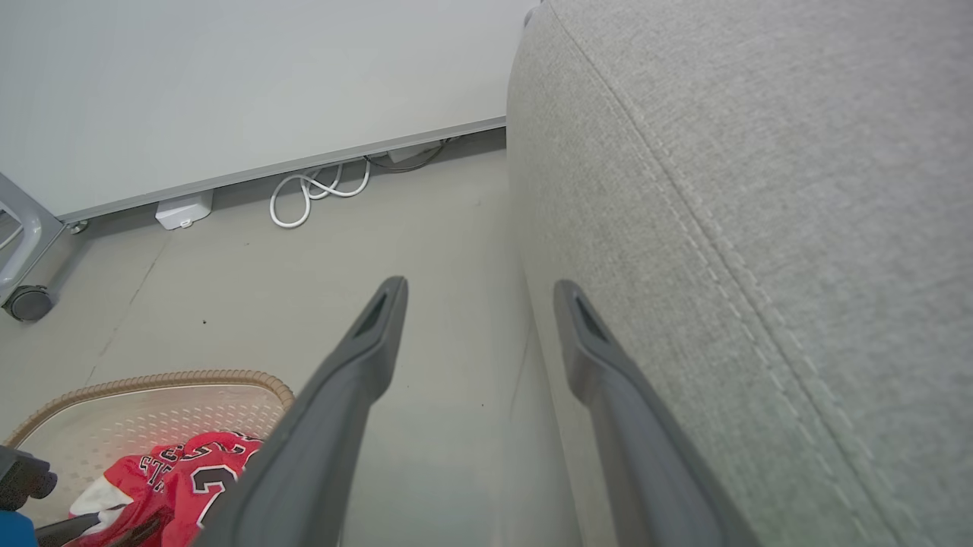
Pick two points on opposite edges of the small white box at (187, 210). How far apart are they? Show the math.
Actual size ≈ 9.9 cm
Opposite edges: (157, 218), (211, 205)
Apparent size = √((211 − 157)² + (218 − 205)²) = 56 px
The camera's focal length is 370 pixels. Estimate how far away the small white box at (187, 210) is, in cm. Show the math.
Depth = focal length × actual size / apparent size = 370 × 9.9 / 56 = 65.4 cm
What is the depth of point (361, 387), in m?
0.08
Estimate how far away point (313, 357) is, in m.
0.49
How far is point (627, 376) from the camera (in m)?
0.07
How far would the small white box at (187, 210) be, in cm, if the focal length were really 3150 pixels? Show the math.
Depth = focal length × actual size / apparent size = 3150 × 9.9 / 56 = 556.9 cm
